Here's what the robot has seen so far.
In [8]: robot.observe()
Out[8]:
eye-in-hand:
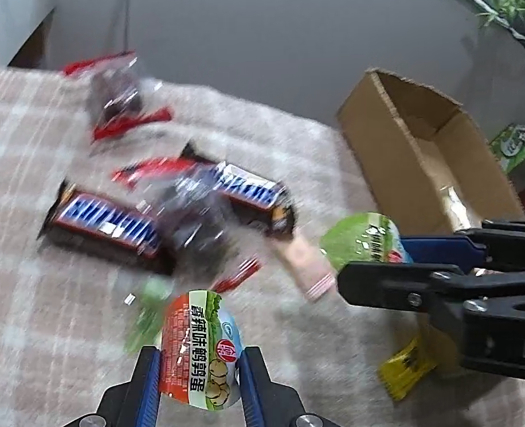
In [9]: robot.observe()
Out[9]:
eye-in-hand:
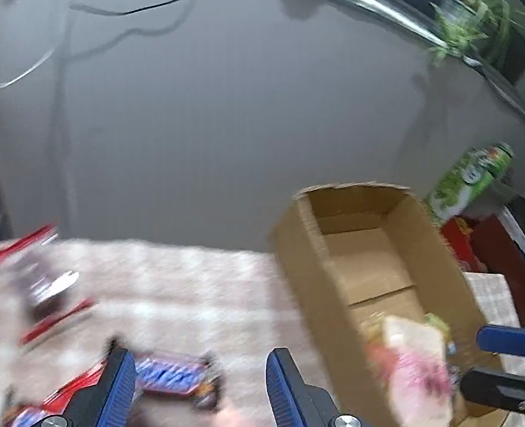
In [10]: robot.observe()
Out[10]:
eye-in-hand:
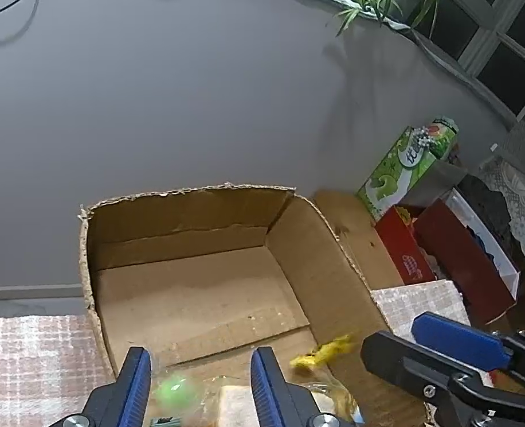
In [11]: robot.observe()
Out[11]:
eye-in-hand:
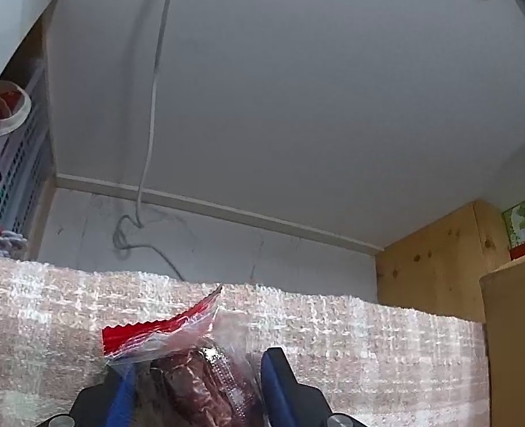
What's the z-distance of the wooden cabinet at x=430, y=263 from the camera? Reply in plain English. Measured from the camera, the wooden cabinet at x=430, y=263 is 912 mm away.
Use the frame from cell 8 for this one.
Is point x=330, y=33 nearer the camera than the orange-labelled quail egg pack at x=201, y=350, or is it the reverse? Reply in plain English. Looking at point x=330, y=33 and the orange-labelled quail egg pack at x=201, y=350, the camera sits closer to the orange-labelled quail egg pack at x=201, y=350.
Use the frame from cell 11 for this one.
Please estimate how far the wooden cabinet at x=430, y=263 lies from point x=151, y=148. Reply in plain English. The wooden cabinet at x=430, y=263 and point x=151, y=148 sit about 779 mm from each other.
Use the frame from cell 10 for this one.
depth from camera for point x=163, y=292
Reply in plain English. The range from the camera to point x=163, y=292 is 230 mm.
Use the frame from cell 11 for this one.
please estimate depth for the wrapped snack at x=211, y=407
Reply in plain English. The depth of the wrapped snack at x=211, y=407 is 89 mm.
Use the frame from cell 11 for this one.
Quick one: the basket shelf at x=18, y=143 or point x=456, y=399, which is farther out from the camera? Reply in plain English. Of point x=456, y=399 and the basket shelf at x=18, y=143, the more distant from the viewpoint is the basket shelf at x=18, y=143.
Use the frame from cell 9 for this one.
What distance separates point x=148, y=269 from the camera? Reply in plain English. Looking through the camera, point x=148, y=269 is about 259 mm away.
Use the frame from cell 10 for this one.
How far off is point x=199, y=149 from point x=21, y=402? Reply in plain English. The real-world distance between point x=21, y=402 and point x=199, y=149 is approximately 551 mm.
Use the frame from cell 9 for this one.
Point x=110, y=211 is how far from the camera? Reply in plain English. The depth of point x=110, y=211 is 784 mm.
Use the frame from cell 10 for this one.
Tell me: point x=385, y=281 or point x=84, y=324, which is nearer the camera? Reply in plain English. Comparing point x=385, y=281 and point x=84, y=324, the smaller distance from the camera belongs to point x=84, y=324.
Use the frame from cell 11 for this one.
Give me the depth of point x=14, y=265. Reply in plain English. Along the camera's viewing axis, point x=14, y=265 is 103 mm out.
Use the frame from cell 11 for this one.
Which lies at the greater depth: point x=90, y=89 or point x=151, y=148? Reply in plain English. Between point x=90, y=89 and point x=151, y=148, the object deeper in the scene is point x=151, y=148.
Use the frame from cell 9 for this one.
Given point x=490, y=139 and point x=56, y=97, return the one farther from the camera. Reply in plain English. Of point x=490, y=139 and point x=56, y=97, the one farther from the camera is point x=490, y=139.
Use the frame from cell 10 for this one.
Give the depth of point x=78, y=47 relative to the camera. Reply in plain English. From where the picture was taken, point x=78, y=47 is about 413 mm away.
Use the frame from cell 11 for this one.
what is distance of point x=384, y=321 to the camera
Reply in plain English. The estimated depth of point x=384, y=321 from the camera is 169 mm.
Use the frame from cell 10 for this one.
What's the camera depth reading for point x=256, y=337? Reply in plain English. From where the picture was taken, point x=256, y=337 is about 236 mm away.
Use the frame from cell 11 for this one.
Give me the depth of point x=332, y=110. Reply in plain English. Along the camera's viewing axis, point x=332, y=110 is 582 mm out.
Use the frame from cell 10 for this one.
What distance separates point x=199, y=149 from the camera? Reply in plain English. From where the picture was taken, point x=199, y=149 is about 647 mm away.
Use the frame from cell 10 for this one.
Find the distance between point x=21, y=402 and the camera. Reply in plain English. The distance from the camera to point x=21, y=402 is 144 mm.
